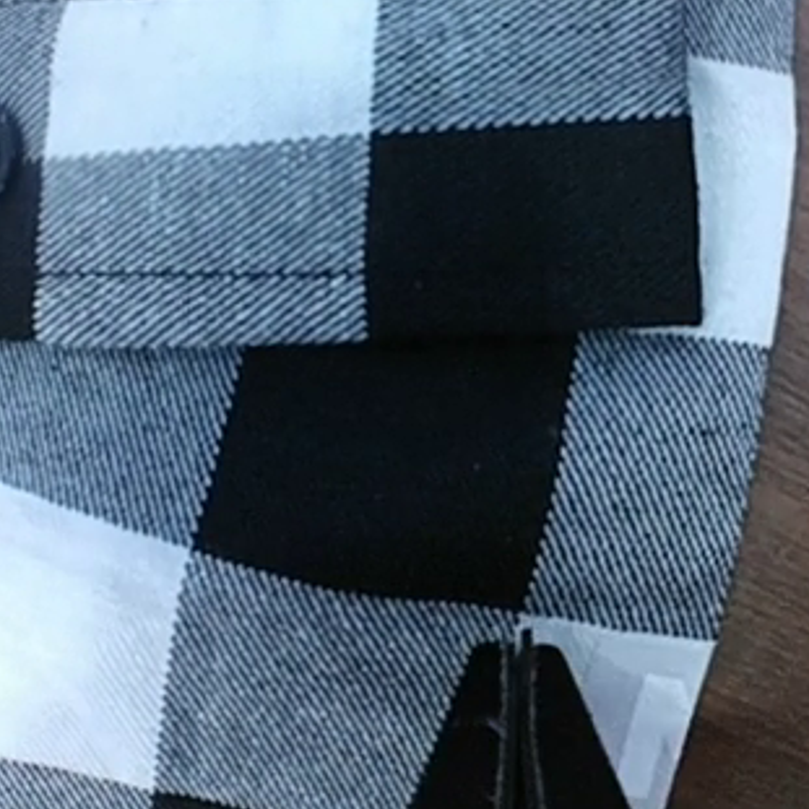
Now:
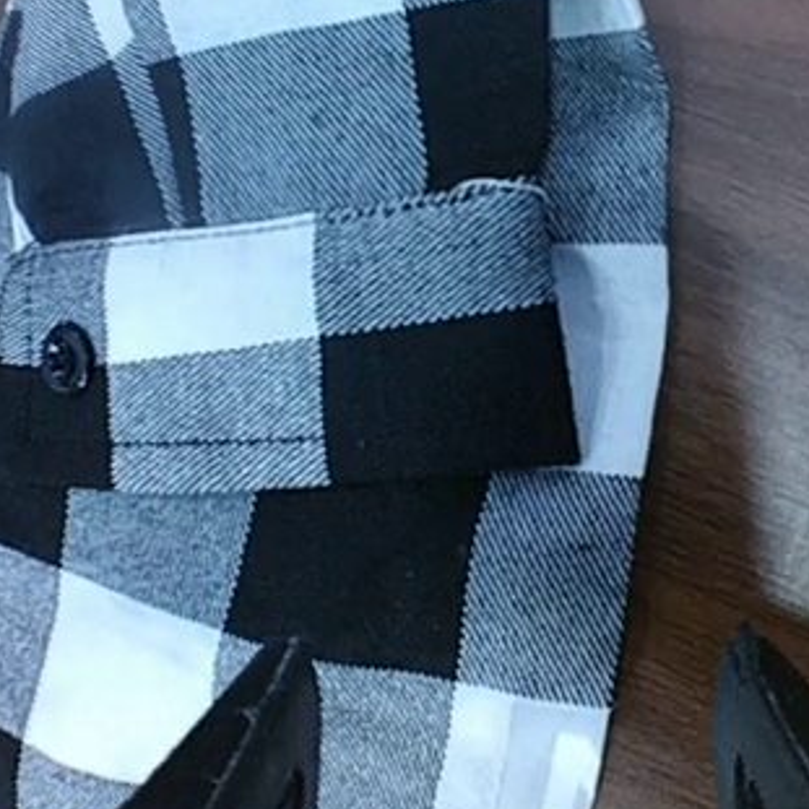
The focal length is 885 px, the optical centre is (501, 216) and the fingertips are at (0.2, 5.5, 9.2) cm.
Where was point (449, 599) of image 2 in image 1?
[529, 501]
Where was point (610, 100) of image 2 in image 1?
out of view
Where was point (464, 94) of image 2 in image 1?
out of view
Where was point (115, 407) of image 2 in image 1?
[49, 219]
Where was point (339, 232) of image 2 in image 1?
out of view
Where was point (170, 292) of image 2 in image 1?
[153, 63]
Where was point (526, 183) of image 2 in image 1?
out of view
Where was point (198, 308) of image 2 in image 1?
[193, 86]
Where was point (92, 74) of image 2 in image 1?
out of view
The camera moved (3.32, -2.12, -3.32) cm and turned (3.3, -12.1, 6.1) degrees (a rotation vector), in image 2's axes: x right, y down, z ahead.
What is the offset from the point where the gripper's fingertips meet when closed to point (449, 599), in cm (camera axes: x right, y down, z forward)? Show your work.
Same point in image 1: (529, 501)
Lens distortion: large, but it mostly cancels out here
With the camera's turn undone = (529, 501) rotated by (-3.3, 12.1, -6.1) degrees = (758, 554)
Disparity in x = 758 - 449 = 309 px
Pixels from centre = 758 - 501 = 257 px
Depth = (focal length * move right - pixels from centre * move ahead) / disparity = (885 * 3.32 - 257 * (-3.32)) / 309 = (2938.2 - (-853.24)) / 309 = 3791.44 / 309 = 12.3 cm
Right of the camera ~ -0.8 cm
Down from the camera ~ 5.7 cm
From the fingertips = (right, down, depth) - fingertips = (-0.8, 5.7, 12.3) - (0.2, 5.5, 9.2) = (-1.0, 0.2, 3.1) cm
Between the fingers? no
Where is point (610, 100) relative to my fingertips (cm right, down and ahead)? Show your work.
Same point in image 1: out of view, so can't triangulate
Depth by eye ~ 13.8 cm
Right of the camera = (x - centre x) * depth / focal length = (610 - 501) * 13.8 / 885 = 1.7 cm
Down from the camera = (y - centre y) * depth / focal length = (100 - 216) * 13.8 / 885 = -1.8 cm
From the fingertips = (right, down, depth) - fingertips = (1.7, -1.8, 13.8) - (0.2, 5.5, 9.2) = (1.5, -7.3, 4.6) cm
Between the fingers? no
